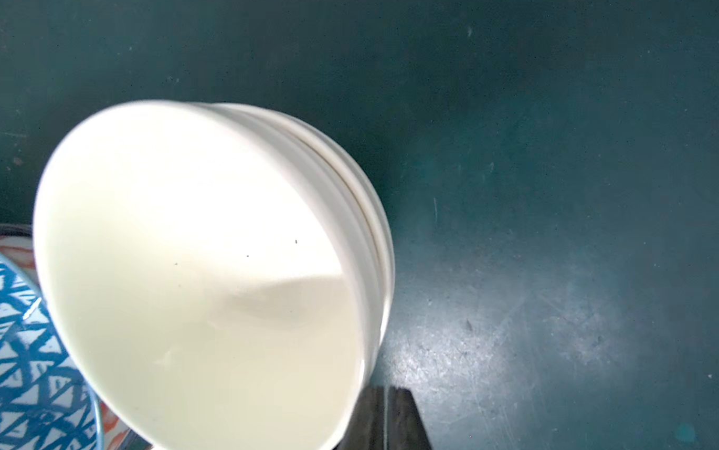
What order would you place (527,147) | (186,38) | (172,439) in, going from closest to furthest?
1. (172,439)
2. (527,147)
3. (186,38)

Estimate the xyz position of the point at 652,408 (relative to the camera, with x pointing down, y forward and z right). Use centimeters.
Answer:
(8.6, 17.6, 14.7)

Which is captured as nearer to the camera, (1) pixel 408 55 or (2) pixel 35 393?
(1) pixel 408 55

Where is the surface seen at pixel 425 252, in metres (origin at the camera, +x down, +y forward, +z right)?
(0.013, 0.182, 0.035)

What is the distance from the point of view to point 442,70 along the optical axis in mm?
161

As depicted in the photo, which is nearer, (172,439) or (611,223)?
(172,439)

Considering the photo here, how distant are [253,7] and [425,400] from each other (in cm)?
21.3

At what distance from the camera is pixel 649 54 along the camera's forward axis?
0.470 ft

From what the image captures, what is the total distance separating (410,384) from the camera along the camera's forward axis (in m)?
0.199

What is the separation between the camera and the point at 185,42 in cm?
18.3

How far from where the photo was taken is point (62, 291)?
4.81 inches

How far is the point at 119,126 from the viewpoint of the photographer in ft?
0.331

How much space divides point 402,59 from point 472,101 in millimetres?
38

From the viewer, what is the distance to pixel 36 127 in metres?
0.213

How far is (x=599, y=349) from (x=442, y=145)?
12.3cm

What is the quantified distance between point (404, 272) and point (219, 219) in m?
0.093

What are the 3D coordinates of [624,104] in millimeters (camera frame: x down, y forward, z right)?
(-49, 149, 116)

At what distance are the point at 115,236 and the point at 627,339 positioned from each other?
22.8 cm

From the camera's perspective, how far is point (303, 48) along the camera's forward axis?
17.2 cm

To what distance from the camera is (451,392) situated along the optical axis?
196mm

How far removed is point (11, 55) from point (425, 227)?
0.254m

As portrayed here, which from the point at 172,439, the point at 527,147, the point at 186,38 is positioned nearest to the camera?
the point at 172,439
